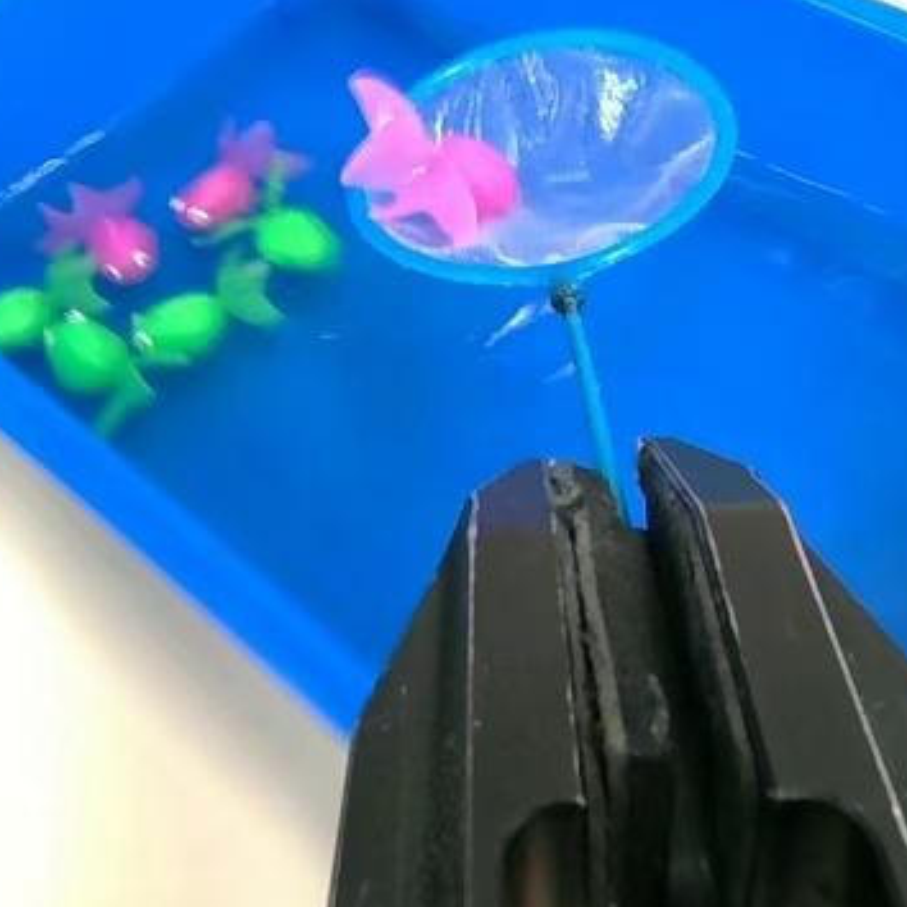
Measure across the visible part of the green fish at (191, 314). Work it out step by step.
True size ≈ 3.7 cm
Endpoints: (131, 340), (266, 284)
Size in pixels = √((266 - 131)² + (340 - 284)²) = 146 px
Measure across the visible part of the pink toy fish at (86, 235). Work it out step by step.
True size ≈ 3.1 cm
Endpoints: (41, 239), (151, 230)
Size in pixels = √((151 - 41)² + (239 - 230)²) = 110 px
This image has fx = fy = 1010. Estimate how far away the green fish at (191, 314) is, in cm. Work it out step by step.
Distance from the camera = focal length × true size / size in pixels = 1010 × 3.7 / 146 = 25.6 cm
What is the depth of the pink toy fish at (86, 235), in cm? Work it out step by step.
Distance from the camera = focal length × true size / size in pixels = 1010 × 3.1 / 110 = 28.5 cm
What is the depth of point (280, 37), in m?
0.310
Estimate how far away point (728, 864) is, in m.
0.059
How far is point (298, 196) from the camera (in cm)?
28.6
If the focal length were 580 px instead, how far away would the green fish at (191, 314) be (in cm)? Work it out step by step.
Distance from the camera = focal length × true size / size in pixels = 580 × 3.7 / 146 = 14.7 cm
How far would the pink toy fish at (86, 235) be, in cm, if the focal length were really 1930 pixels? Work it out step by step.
Distance from the camera = focal length × true size / size in pixels = 1930 × 3.1 / 110 = 54.4 cm
